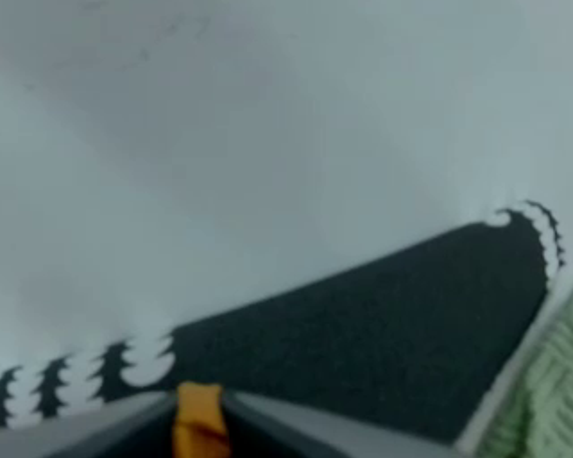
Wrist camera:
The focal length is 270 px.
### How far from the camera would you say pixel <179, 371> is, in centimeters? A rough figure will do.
approx. 18 cm

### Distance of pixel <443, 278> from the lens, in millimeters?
approx. 264 mm

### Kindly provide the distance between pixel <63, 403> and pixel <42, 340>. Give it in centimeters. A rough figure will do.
approx. 9 cm

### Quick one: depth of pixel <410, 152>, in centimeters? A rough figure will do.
approx. 28 cm

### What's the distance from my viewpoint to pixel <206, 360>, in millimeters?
approx. 188 mm

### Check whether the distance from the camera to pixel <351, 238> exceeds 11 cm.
yes

